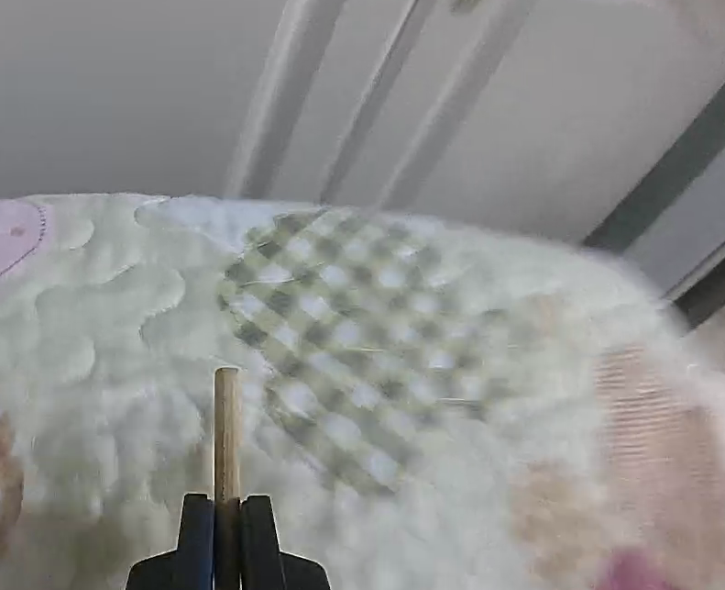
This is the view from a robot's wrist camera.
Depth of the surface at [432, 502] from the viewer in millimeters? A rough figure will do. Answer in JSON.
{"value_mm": 171}

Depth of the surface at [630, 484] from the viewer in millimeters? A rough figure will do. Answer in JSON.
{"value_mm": 217}

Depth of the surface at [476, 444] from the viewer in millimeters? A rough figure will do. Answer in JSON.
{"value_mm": 191}

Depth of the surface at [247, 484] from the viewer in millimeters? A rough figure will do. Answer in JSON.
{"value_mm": 148}

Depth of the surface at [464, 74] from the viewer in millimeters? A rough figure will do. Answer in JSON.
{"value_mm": 482}

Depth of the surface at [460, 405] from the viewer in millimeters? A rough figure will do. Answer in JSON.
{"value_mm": 198}

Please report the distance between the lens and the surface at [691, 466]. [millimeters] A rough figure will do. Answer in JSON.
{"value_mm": 244}

